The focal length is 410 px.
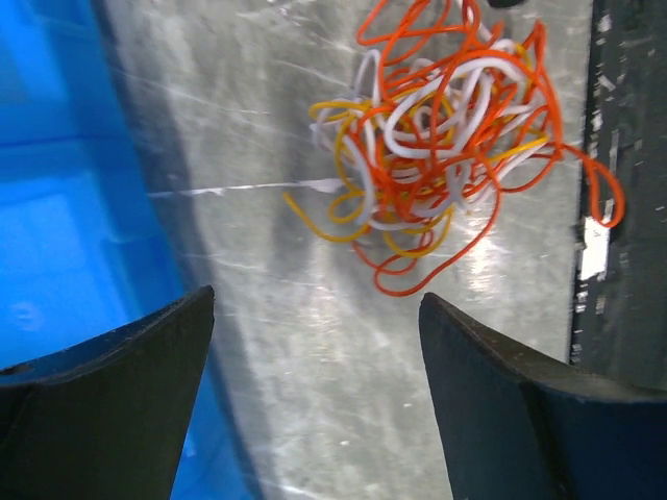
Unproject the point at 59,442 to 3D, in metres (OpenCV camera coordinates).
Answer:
(-0.045, 0.031, 0.067)

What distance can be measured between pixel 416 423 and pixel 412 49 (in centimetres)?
19.0

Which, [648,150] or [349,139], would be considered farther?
[648,150]

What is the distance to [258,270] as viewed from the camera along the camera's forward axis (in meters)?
0.213

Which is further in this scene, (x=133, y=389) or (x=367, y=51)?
(x=367, y=51)

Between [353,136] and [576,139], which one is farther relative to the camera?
[576,139]

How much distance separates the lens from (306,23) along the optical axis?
180 millimetres

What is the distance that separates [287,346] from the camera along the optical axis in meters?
0.223

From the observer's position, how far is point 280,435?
0.783 ft

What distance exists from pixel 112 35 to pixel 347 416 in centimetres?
22.9

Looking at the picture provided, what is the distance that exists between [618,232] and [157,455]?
20.4 centimetres

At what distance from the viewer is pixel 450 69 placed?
0.123m

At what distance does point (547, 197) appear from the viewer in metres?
0.186

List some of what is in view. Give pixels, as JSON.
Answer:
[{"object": "cables", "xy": [438, 135]}]

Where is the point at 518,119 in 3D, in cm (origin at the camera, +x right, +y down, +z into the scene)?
(6.9, -5.0, 15.1)

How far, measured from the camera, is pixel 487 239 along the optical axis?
194 millimetres

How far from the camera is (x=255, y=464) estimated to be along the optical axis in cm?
24.6

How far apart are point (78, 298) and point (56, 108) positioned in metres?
0.123
